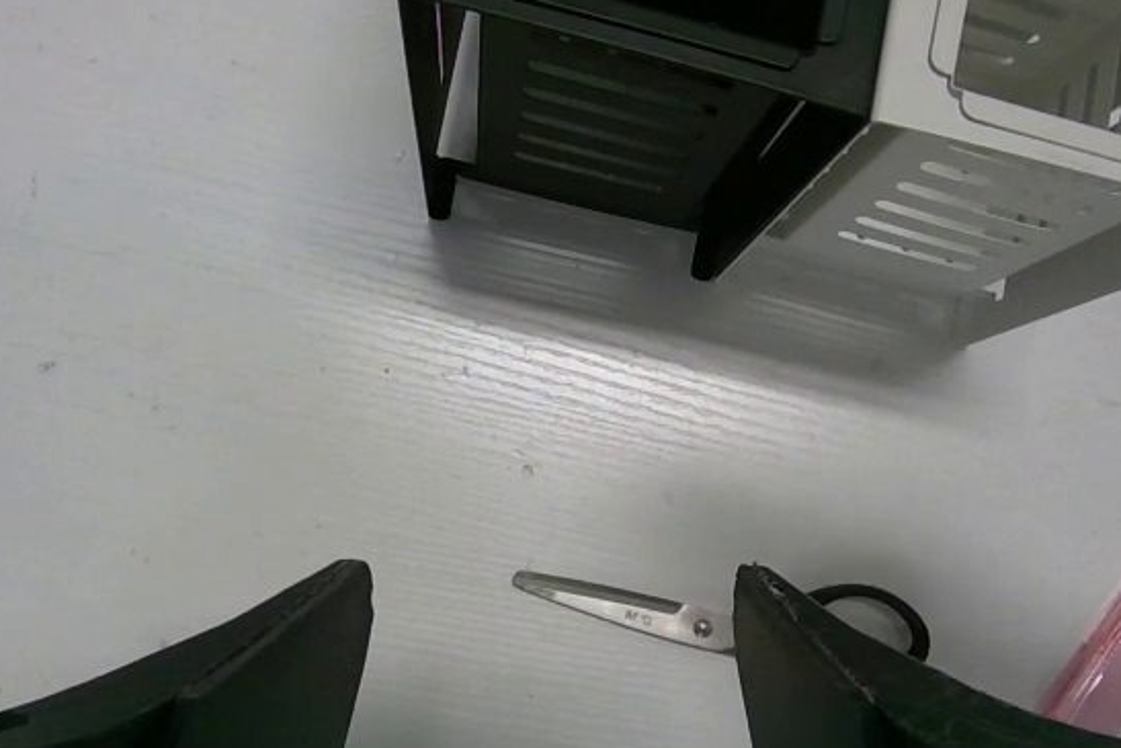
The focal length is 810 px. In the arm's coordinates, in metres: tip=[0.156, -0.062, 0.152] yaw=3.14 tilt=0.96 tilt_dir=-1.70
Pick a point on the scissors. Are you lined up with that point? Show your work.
Scissors: pixel (701, 626)
Where the gripper would land if lowered straight down: (496, 559)
Offset right in the image ≈ 0.076 m
Offset up in the image ≈ -0.025 m
Image right, in the arm's axes = (cos(yaw), sin(yaw)) = (cos(3.14), sin(3.14)) = (-1.000, 0.002)
Image up, in the arm's axes = (-sin(yaw), cos(yaw)) = (-0.002, -1.000)
Move = offset right · image right + offset up · image up = 0.076 · (-1.000, 0.002) + (-0.025) · (-0.002, -1.000) = (-0.076, 0.025) m
Goal = tip + move = (0.156, -0.062) + (-0.076, 0.025) = (0.080, -0.037) m
Distance to move = √((-0.076)² + 0.025²) = 0.080 m
Lined up (within 0.02 m)? 0.080 ≥ 0.02, so no
